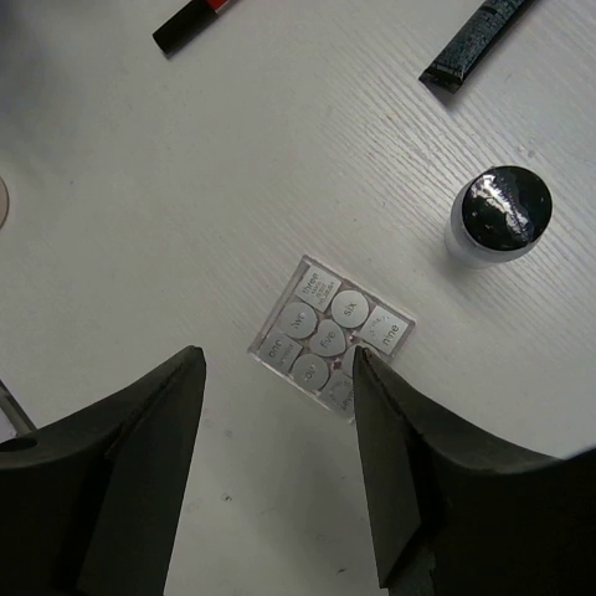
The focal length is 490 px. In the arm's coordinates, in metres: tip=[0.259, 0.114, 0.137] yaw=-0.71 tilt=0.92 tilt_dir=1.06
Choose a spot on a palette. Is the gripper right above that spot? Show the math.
Palette: pixel (324, 316)
Spot straight below the gripper: (338, 338)
Error right in the image ≈ -0.008 m
Error up in the image ≈ 0.011 m
Image right, in the arm's axes = (cos(yaw), sin(yaw)) = (cos(-0.71), sin(-0.71)) = (0.758, -0.652)
Image up, in the arm's axes = (-sin(yaw), cos(yaw)) = (0.652, 0.758)
Move = error right · image right + error up · image up = -0.008 · (0.758, -0.652) + 0.011 · (0.652, 0.758) = (0.001, 0.014) m
New position = tip + move = (0.259, 0.114) + (0.001, 0.014) = (0.260, 0.128) m
Distance to move = √(0.001² + 0.014²) = 0.014 m
Lined up (within 0.02 m)? 0.014 < 0.02, so yes
